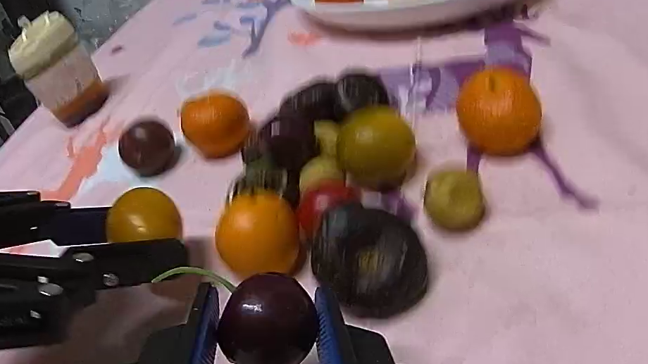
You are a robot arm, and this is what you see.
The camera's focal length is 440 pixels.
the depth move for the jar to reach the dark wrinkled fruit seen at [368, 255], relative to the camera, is closer
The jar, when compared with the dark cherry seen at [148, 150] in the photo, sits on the left.
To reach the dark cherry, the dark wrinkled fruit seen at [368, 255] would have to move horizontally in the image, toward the left.
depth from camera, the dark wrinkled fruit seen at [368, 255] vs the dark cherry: closer
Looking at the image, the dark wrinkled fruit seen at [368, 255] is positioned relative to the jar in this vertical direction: down.
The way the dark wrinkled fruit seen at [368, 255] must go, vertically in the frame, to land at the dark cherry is up.
